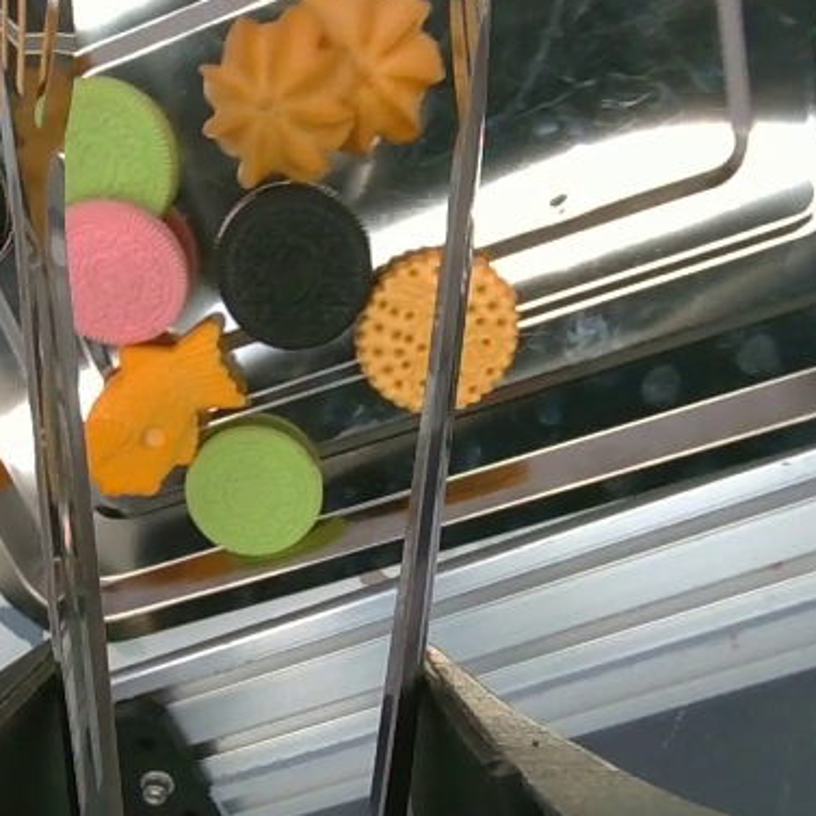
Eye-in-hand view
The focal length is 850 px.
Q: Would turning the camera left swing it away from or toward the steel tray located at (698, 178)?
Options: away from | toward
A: away from
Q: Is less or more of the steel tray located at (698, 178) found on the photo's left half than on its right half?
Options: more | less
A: less
